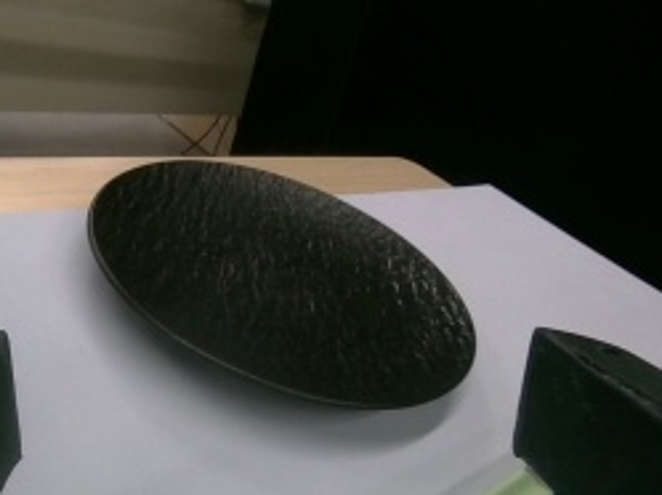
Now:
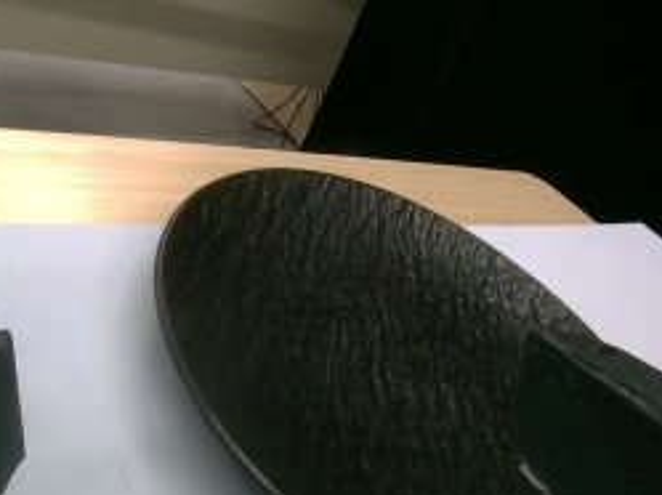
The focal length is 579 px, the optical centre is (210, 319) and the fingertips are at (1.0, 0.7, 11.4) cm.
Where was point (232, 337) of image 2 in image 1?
[146, 266]
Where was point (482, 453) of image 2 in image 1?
[332, 328]
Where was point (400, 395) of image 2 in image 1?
[272, 298]
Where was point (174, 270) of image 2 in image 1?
[100, 226]
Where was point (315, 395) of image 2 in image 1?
[208, 298]
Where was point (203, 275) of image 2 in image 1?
[122, 230]
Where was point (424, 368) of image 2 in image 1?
[291, 282]
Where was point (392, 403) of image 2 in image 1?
[266, 302]
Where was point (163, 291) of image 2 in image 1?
[93, 237]
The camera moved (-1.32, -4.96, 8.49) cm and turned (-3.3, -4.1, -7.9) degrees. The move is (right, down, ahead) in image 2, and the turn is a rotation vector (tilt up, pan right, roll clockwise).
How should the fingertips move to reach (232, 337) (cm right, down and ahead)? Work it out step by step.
Same point in image 1: (146, 266)
Lens distortion: small
With the camera's turn undone = (146, 266) rotated by (3.3, 4.1, 7.9) degrees = (197, 227)
Shift in y = 227 − 337 = -110 px
Pixels from centre = 227 − 319 = -92 px
Depth = (focal length × move down − pixels from centre × move ahead) / shift = (579 × (-4.96) − (-92) × 8.49) / (-110) = (-2871.84 − (-781.08)) / (-110) = -2090.76 / (-110) = 19.0 cm
Right of the camera = (x − centre x) × depth / focal length = (232 − 210) × 19.0 / 579 = 0.7 cm
Down from the camera = (y − centre y) × depth / focal length = (337 − 319) × 19.0 / 579 = 0.6 cm
From the fingertips = (right, down, depth) − fingertips = (0.7, 0.6, 19.0) − (1.0, 0.7, 11.4) = (-0.3, -0.1, 7.6) cm
If I closed now, would that point be between the fingertips? no
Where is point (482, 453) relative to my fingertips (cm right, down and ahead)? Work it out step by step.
Same point in image 1: (332, 328)
Lens distortion: small
With the camera's turn undone = (332, 328) rotated by (3.3, 4.1, 7.9) degrees = (376, 314)
Shift in y = 314 − 453 = -139 px
Pixels from centre = 314 − 319 = -5 px
Depth = (focal length × move down − pixels from centre × move ahead) / shift = (579 × (-4.96) − (-5) × 8.49) / (-139) = (-2871.84 − (-42.45)) / (-139) = -2829.39 / (-139) = 20.4 cm
Right of the camera = (x − centre x) × depth / focal length = (482 − 210) × 20.4 / 579 = 9.6 cm
Down from the camera = (y − centre y) × depth / focal length = (453 − 319) × 20.4 / 579 = 4.7 cm
From the fingertips = (right, down, depth) − fingertips = (9.6, 4.7, 20.4) − (1.0, 0.7, 11.4) = (8.6, 4.0, 9.0) cm
If I closed now, would that point be between the fingertips? no
